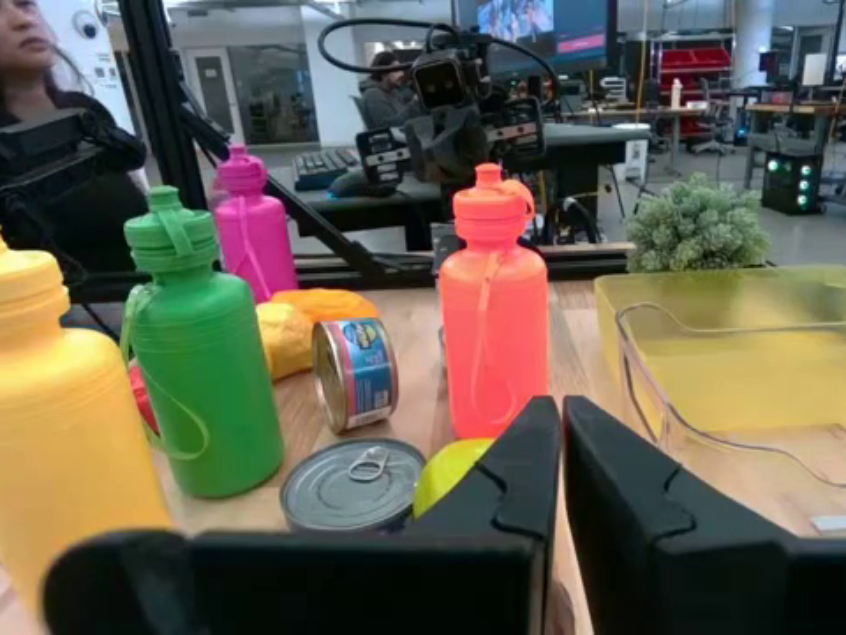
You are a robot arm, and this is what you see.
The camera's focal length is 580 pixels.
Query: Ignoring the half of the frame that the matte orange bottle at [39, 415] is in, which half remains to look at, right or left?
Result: right
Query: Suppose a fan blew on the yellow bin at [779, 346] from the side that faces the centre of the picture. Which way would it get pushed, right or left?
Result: right
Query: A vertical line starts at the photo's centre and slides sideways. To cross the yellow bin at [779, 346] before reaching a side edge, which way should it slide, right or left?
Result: right
